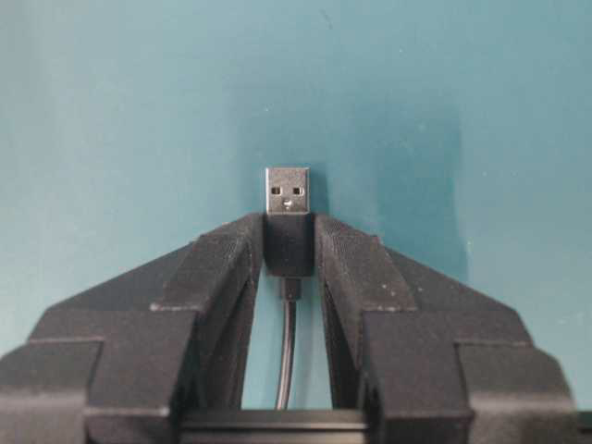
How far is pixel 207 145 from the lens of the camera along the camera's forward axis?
0.149 m

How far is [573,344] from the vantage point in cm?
15.8

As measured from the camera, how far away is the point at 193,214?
0.153m

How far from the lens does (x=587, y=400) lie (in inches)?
6.37

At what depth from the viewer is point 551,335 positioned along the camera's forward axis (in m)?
0.158

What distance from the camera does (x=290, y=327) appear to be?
0.540 feet

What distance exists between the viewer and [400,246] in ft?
0.499

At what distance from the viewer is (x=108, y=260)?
15.9cm

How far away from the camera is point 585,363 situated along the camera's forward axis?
15.9 cm

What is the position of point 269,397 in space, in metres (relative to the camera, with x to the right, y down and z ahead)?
(-0.006, 0.046, 0.167)

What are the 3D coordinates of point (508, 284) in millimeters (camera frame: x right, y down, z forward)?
(55, 14, 154)

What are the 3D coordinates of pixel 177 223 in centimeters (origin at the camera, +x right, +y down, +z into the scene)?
(-3.0, -0.2, 15.5)
